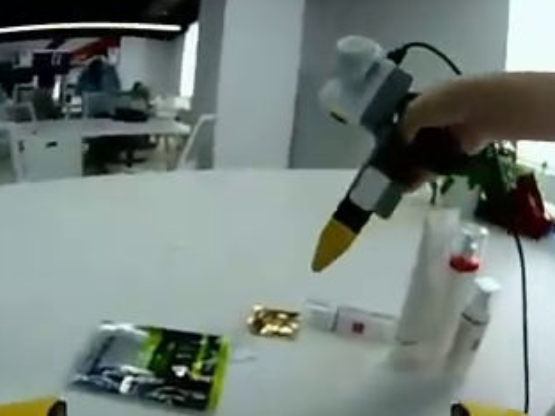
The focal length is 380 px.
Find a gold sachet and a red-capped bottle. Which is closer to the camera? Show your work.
Gold sachet: at (272, 323), depth ≈ 47.0 cm
Red-capped bottle: at (460, 255), depth ≈ 37.8 cm
Depths: 37.8 < 47.0
Closer: red-capped bottle
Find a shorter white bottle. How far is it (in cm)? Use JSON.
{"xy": [472, 319], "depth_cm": 34.6}
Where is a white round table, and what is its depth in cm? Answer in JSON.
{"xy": [217, 231], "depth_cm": 75.2}
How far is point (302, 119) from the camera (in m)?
3.955
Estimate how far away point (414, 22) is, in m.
2.556
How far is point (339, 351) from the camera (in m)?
0.424
